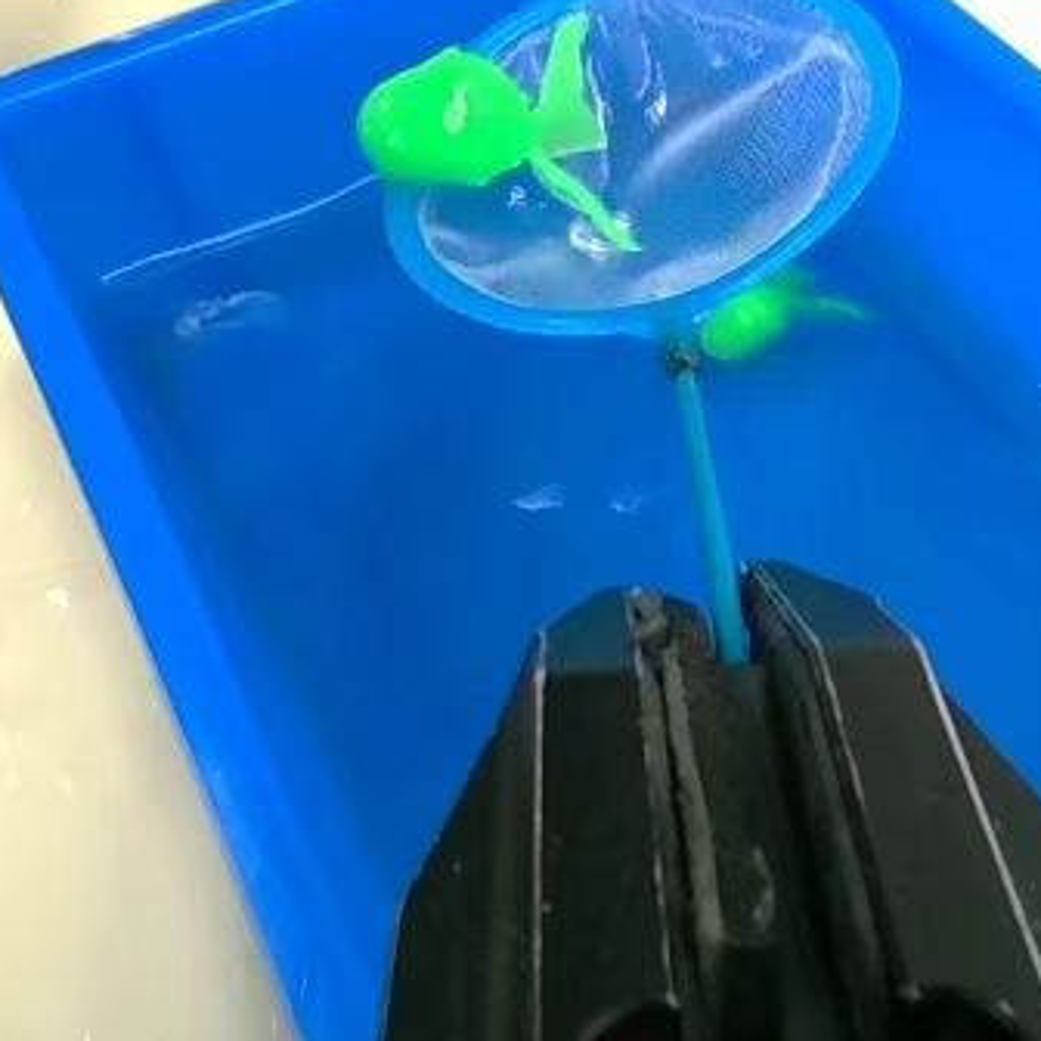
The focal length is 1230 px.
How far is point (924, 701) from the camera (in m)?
0.07
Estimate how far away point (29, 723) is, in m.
0.25
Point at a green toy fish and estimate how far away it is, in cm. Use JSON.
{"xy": [447, 122], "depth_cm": 18.8}
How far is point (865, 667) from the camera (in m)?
0.07
